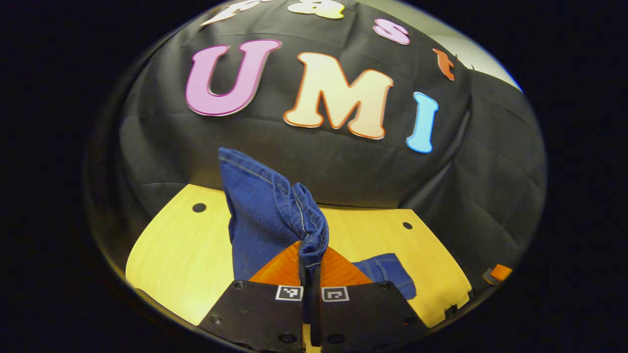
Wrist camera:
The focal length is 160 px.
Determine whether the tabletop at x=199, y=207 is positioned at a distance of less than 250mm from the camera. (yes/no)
no

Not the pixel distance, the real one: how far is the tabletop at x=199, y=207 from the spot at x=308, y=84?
559mm

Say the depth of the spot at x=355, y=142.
456mm

